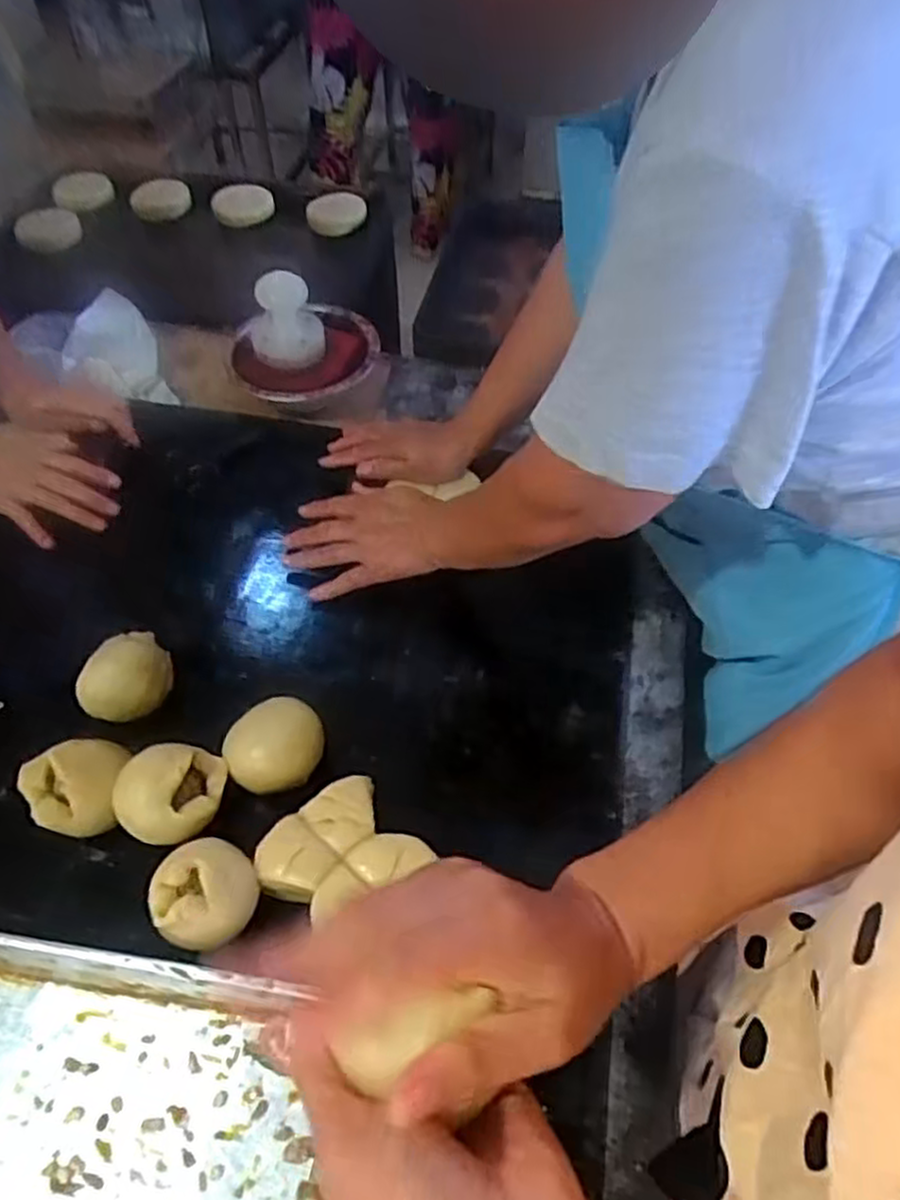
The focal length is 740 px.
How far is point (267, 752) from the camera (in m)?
0.586
